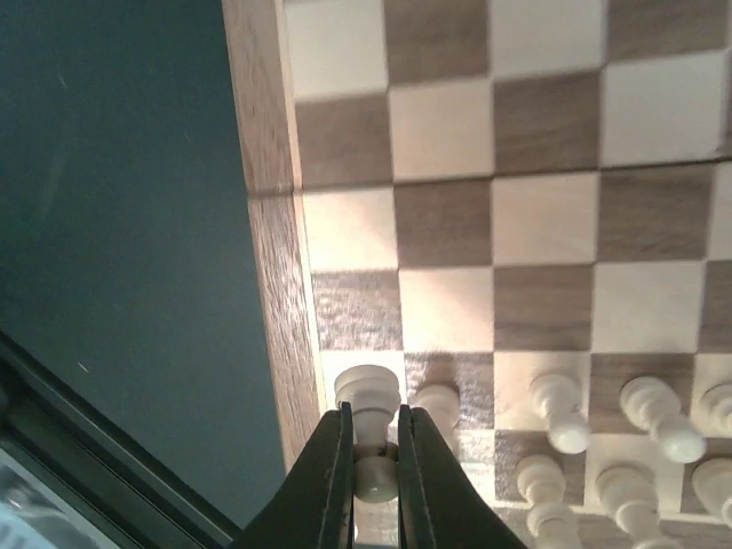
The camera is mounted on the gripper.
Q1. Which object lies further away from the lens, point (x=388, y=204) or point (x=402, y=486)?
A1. The more distant is point (x=388, y=204).

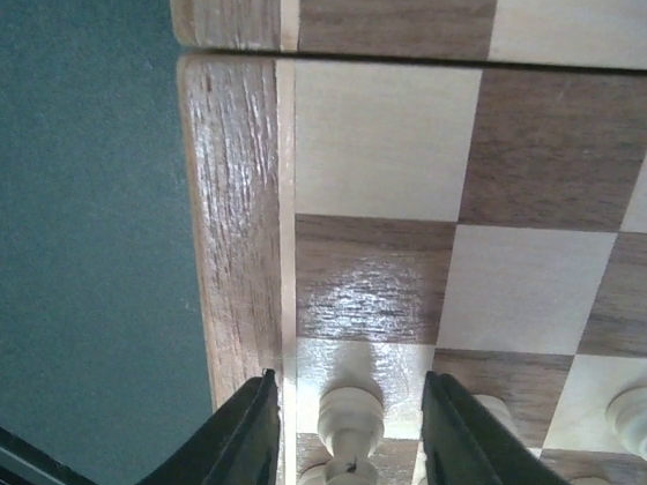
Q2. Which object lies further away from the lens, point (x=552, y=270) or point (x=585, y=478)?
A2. The more distant is point (x=585, y=478).

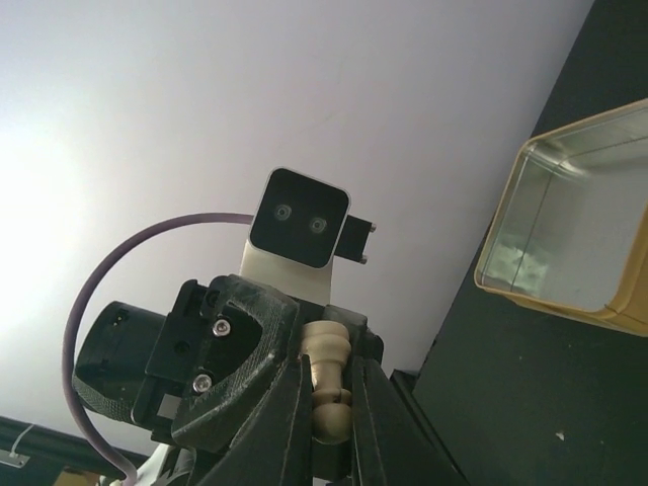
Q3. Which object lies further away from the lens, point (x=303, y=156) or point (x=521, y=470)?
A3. The more distant is point (x=303, y=156).

